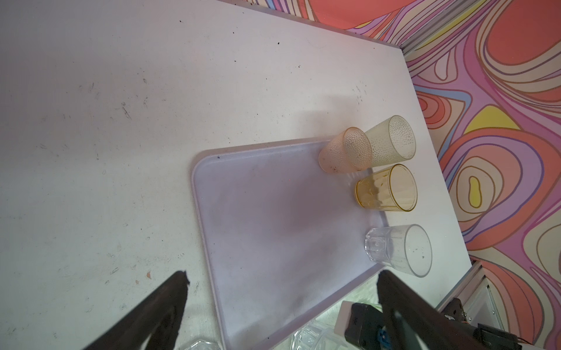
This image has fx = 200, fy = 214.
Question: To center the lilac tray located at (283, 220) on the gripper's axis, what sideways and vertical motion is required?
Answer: Right by 0.6 centimetres, then down by 13.1 centimetres.

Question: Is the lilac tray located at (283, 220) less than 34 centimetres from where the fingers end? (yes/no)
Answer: Yes.

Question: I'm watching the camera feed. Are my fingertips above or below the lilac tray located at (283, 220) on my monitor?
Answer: Below.

